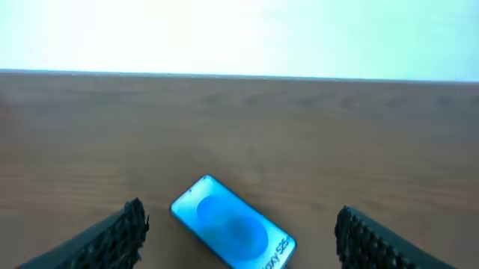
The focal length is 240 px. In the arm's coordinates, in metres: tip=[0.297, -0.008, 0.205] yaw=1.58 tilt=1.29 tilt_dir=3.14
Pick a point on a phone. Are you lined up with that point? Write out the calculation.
Phone: pixel (240, 235)
Going straight down, the gripper lands: below the picture
Offset right in the picture ≈ 0.012 m
Offset up in the picture ≈ 0.090 m
Picture right, in the arm's axes = (cos(yaw), sin(yaw)) = (cos(1.58), sin(1.58)) = (-0.009, 1.000)
Picture up, in the arm's axes = (-sin(yaw), cos(yaw)) = (-1.000, -0.009)
Move = offset right * picture right + offset up * picture up = 0.012 * (-0.009, 1.000) + 0.090 * (-1.000, -0.009) = (-0.090, 0.011) m
Goal = tip + move = (0.297, -0.008) + (-0.090, 0.011) = (0.207, 0.003) m
Length of the move = sqrt((-0.090)^2 + 0.011^2) = 0.091 m
Lined up (within 0.02 m)? 0.091 >= 0.02, so no
